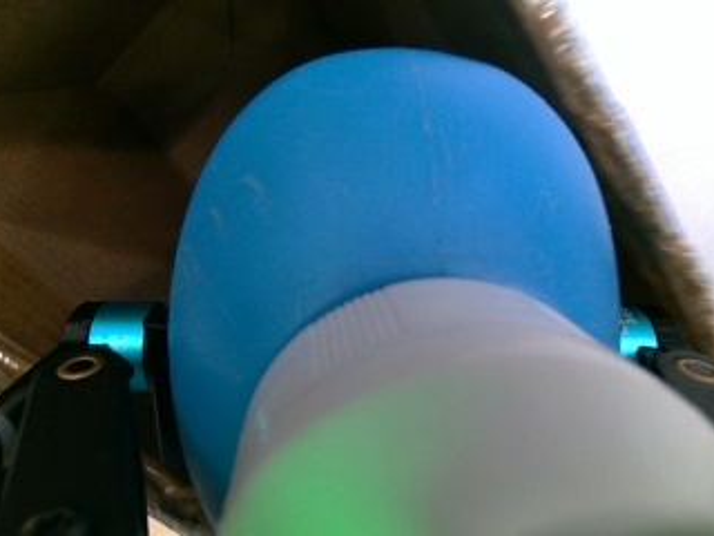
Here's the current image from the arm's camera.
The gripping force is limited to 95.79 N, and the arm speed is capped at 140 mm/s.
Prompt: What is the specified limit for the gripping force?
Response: The gripping force is limited to 95.79 N.

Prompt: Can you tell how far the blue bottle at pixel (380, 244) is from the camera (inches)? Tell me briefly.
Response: The blue bottle at pixel (380, 244) lies at roughly 3.2 in from the camera.

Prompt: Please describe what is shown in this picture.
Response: A close-up view shows a rounded blue object with a pale, whitish part bearing a green patch in front of it, positioned between black and teal gripper parts above what appears to be a brown box.

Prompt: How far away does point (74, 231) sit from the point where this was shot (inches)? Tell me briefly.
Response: The camera sees point (74, 231) at a depth of 4.6 in.

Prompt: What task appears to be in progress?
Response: Gripping and moving an item

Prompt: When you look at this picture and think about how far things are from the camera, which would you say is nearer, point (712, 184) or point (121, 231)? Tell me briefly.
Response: Looking at point (712, 184) and point (121, 231), the camera sits closer to point (121, 231).

